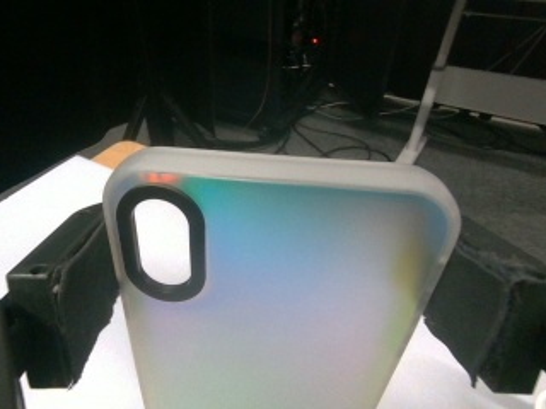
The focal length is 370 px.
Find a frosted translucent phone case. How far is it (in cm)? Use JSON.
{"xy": [273, 288], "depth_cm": 8.0}
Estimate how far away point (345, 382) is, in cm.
9.4
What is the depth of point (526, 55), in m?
1.35
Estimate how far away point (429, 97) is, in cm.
142.9
